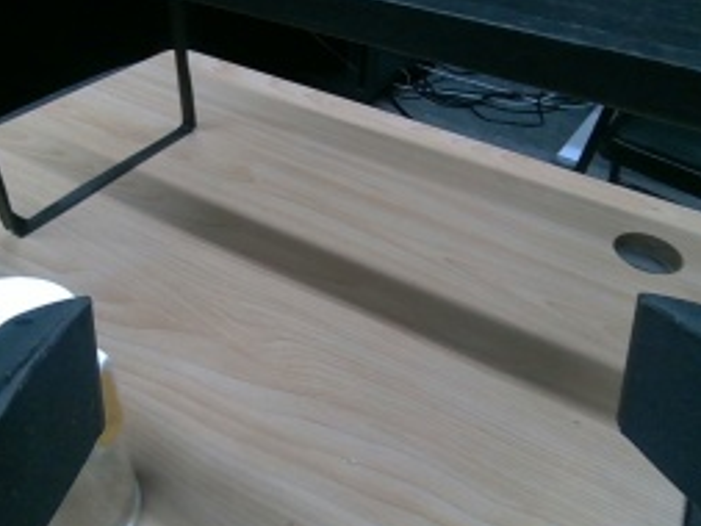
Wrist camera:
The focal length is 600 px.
1. Give me the depth of the jar at (98, 513). (in millimetres)
226 mm
2. Please determine how far apart the spot at (259, 15) and the jar at (98, 513) are. (in millimetres)
201 mm
3. Can you tell how far the spot at (259, 15) is from the camera? (in millimetres)
222 mm
4. Please verify whether the lens is less than 800 mm from the spot at (486, 253).
Yes
